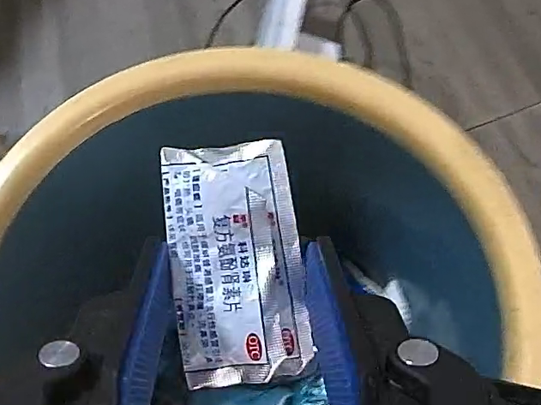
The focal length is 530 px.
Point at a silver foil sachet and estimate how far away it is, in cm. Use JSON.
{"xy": [233, 254], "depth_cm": 11.5}
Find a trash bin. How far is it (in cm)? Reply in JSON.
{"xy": [519, 254], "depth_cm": 18.7}
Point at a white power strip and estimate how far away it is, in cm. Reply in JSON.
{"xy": [289, 8], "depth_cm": 50.6}
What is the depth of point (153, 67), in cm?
24.6
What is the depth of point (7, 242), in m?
0.223
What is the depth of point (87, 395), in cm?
7.1
